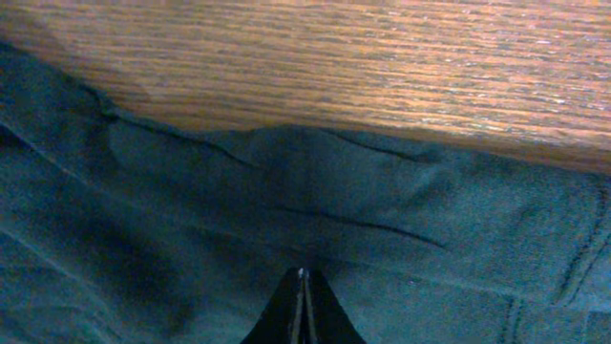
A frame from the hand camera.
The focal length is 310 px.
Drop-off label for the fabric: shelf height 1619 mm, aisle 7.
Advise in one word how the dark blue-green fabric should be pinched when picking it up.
Gently
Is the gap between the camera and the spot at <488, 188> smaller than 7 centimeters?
no
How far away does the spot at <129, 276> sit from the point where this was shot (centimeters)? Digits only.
10.5
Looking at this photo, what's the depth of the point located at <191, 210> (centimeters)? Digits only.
10.1
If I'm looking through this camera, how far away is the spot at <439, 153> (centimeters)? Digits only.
9.8
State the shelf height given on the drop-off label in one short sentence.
The shelf height is 1619 mm.
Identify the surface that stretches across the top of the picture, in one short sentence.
It is a brown wooden surface with visible grain.
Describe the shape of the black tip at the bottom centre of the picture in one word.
Triangular
